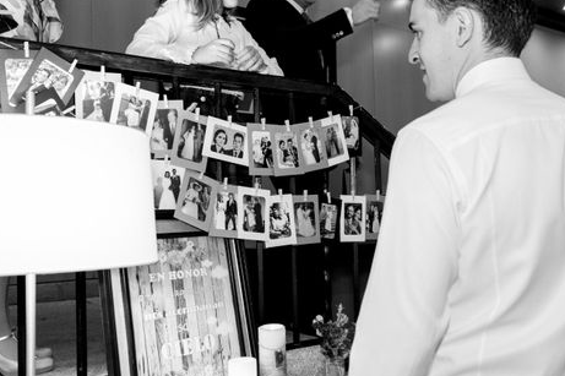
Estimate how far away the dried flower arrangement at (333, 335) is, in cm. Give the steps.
Edge pixels: (340, 303), (340, 360)
Actual size ≈ 18.0 cm
Apparent size = 360 - 303 = 57 px
Focal length ≈ 580 px
Depth = focal length × actual size / apparent size = 580 × 18.0 / 57 = 183.2 cm
